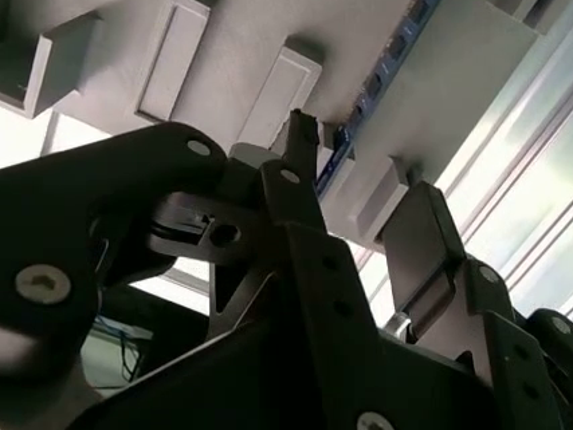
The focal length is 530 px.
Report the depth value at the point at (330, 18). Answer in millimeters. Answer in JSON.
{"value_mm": 209}
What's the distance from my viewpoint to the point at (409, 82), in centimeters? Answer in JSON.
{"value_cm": 22}
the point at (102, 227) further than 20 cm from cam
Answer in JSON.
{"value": false}
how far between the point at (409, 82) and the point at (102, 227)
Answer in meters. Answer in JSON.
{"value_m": 0.16}
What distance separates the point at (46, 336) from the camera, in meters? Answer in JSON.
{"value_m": 0.06}
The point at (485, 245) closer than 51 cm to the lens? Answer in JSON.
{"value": true}
